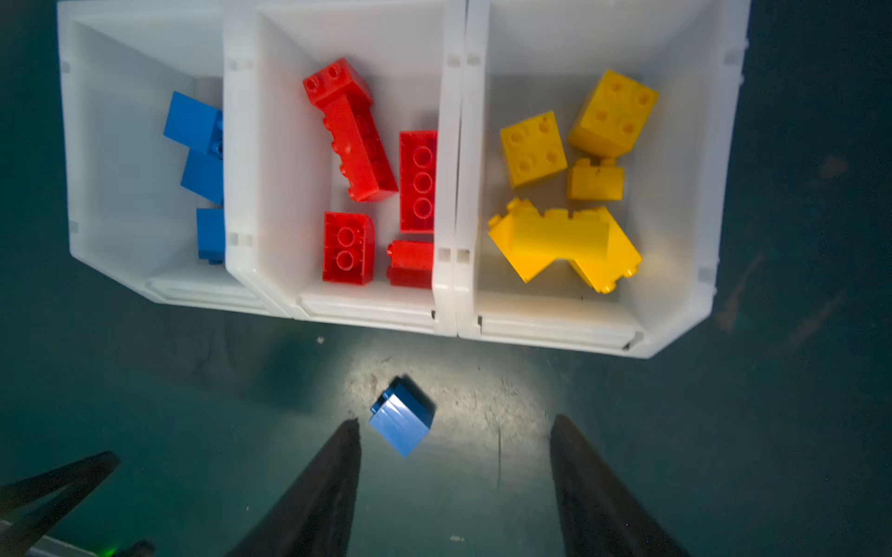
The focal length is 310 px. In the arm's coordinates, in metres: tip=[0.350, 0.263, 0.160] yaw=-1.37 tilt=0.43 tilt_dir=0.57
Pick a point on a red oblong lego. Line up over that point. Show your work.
Red oblong lego: pixel (416, 142)
Where the gripper would land: (470, 334)
Gap right in the image ≈ -0.039 m
Gap up in the image ≈ 0.119 m
Image right, in the arm's axes = (cos(yaw), sin(yaw)) = (cos(-1.37), sin(-1.37)) = (0.199, -0.980)
Image up, in the arm's axes = (-sin(yaw), cos(yaw)) = (0.980, 0.199)
Move = gap right * image right + gap up * image up = -0.039 * (0.199, -0.980) + 0.119 * (0.980, 0.199) = (0.109, 0.062) m
Target = tip + move = (0.350, 0.263) + (0.109, 0.062) = (0.459, 0.325) m
Length of the move = sqrt(0.109^2 + 0.062^2) = 0.125 m
Lined up before moving (within 0.02 m)? 0.125 >= 0.02, so no
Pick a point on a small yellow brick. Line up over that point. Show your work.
Small yellow brick: pixel (593, 182)
Where the gripper would land: (470, 334)
Gap right in the image ≈ 0.077 m
Gap up in the image ≈ 0.091 m
Image right, in the arm's axes = (cos(yaw), sin(yaw)) = (cos(-1.37), sin(-1.37)) = (0.199, -0.980)
Image up, in the arm's axes = (-sin(yaw), cos(yaw)) = (0.980, 0.199)
Move = gap right * image right + gap up * image up = 0.077 * (0.199, -0.980) + 0.091 * (0.980, 0.199) = (0.105, -0.057) m
Target = tip + move = (0.350, 0.263) + (0.105, -0.057) = (0.455, 0.206) m
Length of the move = sqrt(0.105^2 + (-0.057)^2) = 0.119 m
Lined up before moving (within 0.02 m)? 0.119 >= 0.02, so no
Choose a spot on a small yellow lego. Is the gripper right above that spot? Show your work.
Small yellow lego: pixel (531, 140)
Where the gripper would land: (470, 334)
Gap right in the image ≈ 0.036 m
Gap up in the image ≈ 0.110 m
Image right, in the arm's axes = (cos(yaw), sin(yaw)) = (cos(-1.37), sin(-1.37)) = (0.199, -0.980)
Image up, in the arm's axes = (-sin(yaw), cos(yaw)) = (0.980, 0.199)
Move = gap right * image right + gap up * image up = 0.036 * (0.199, -0.980) + 0.110 * (0.980, 0.199) = (0.115, -0.013) m
Target = tip + move = (0.350, 0.263) + (0.115, -0.013) = (0.465, 0.250) m
Length of the move = sqrt(0.115^2 + (-0.013)^2) = 0.116 m
Lined up (within 0.02 m)? 0.116 >= 0.02, so no
